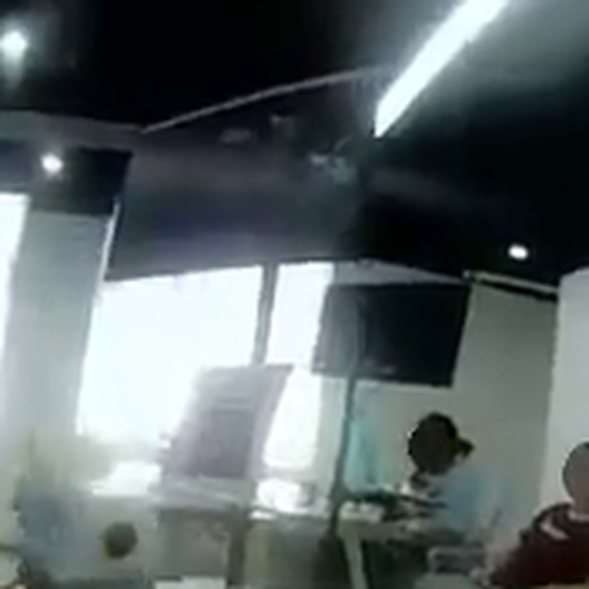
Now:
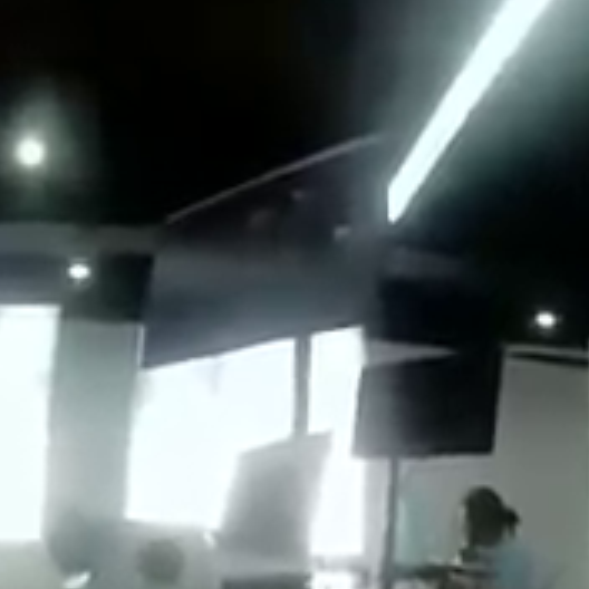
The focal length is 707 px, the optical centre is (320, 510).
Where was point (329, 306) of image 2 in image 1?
[299, 235]
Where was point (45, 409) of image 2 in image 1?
[6, 298]
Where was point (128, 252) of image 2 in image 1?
[104, 148]
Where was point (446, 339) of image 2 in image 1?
[417, 261]
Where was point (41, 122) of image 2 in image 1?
[28, 16]
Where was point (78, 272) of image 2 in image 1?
[52, 164]
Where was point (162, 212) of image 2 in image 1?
[139, 122]
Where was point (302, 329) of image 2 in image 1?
[270, 258]
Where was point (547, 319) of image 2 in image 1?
[520, 252]
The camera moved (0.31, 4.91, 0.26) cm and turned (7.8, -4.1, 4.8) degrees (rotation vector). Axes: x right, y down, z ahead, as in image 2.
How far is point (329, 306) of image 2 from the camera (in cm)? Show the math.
Match in image 1: (299, 235)
Lens distortion: too large to triangulate
Depth ≈ 107.3 cm
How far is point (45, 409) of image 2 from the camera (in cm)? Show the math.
Match in image 1: (6, 298)
Lens distortion: too large to triangulate
Depth ≈ 457.4 cm
